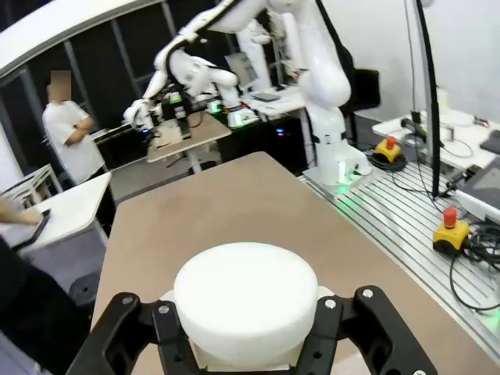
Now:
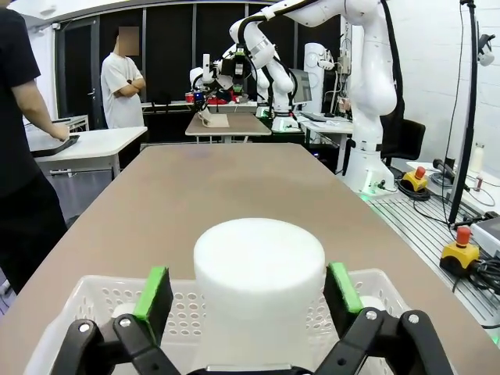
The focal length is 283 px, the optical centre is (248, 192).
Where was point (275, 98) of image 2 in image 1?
[223, 95]
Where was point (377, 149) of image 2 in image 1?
[343, 138]
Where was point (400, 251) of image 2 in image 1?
[392, 278]
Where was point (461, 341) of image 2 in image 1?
[458, 363]
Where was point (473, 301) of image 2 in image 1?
[471, 278]
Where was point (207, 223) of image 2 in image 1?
hidden
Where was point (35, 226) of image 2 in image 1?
[48, 319]
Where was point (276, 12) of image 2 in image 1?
[197, 31]
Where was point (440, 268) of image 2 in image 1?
[433, 251]
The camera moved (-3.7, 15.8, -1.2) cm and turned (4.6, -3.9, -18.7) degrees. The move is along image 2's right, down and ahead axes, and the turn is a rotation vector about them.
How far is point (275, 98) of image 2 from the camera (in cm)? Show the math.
In image 1: (223, 95)
Lens distortion: small
Corrected for the turn = (223, 95) rotated by (-4.6, 3.9, 18.7) degrees = (270, 120)
Shift in y = 120 − 98 = 22 px
Pixels from centre = 120 − 192 = -72 px
Depth = (focal length × move down − pixels from centre × move ahead) ÷ shift = (283 × 15.8 − (-72) × (-1.2)) ÷ 22 = (4471.4 − 86.4) ÷ 22 = 4385 ÷ 22 = 199.3 cm
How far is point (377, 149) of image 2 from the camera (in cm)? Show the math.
In image 1: (343, 138)
Lens distortion: too large to triangulate
Depth by eye ≈ 90.3 cm
